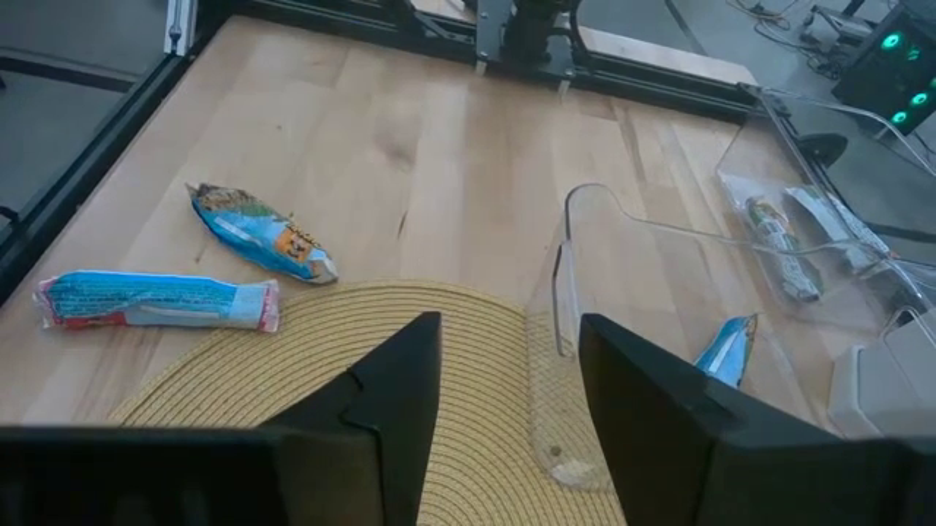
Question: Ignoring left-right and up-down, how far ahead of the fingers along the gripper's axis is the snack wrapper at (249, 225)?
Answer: About 0.227 m.

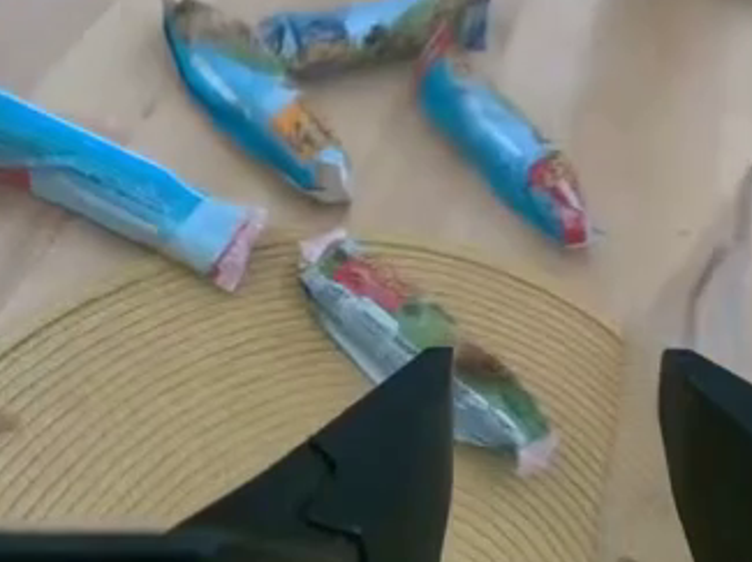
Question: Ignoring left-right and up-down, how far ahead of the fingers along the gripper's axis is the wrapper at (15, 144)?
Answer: About 0.177 m.

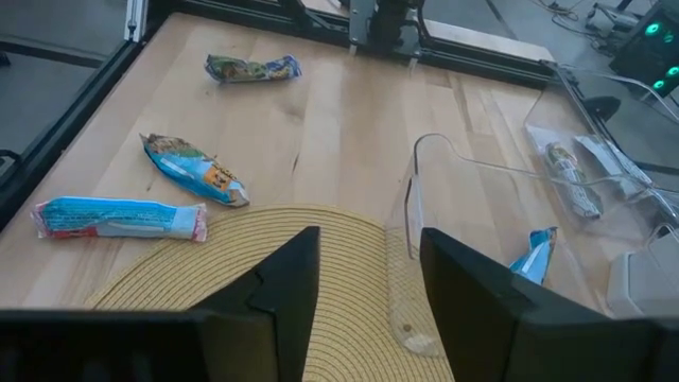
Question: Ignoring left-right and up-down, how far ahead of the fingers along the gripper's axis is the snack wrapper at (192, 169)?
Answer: About 0.224 m.

